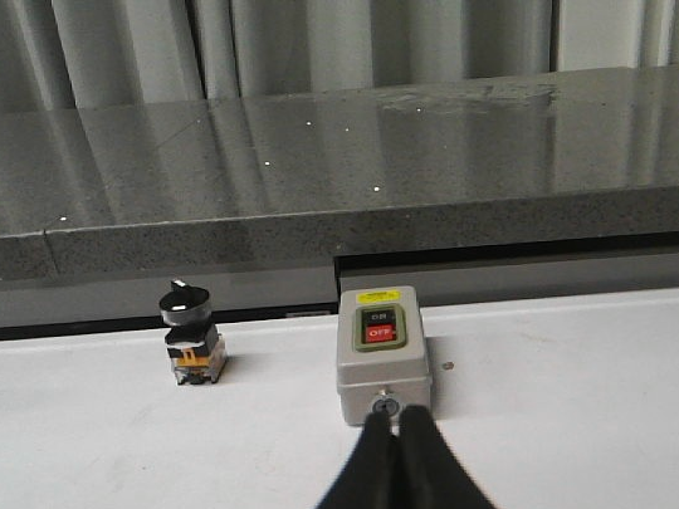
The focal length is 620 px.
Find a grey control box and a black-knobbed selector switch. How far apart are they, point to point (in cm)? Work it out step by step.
Grey control box: at (382, 363), depth ≈ 37.5 cm
Black-knobbed selector switch: at (190, 333), depth ≈ 43.2 cm
Offset in the image plane ≈ 13.5 cm
Depth offset = 43.2 − 37.5 = 5.7 cm
Distance = √(offset in the image plane² + depth offset²) = √(13.5² + 5.7²) = 14.7 cm
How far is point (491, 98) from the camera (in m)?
0.872
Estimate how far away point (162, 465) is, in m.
0.380
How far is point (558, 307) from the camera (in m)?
0.517
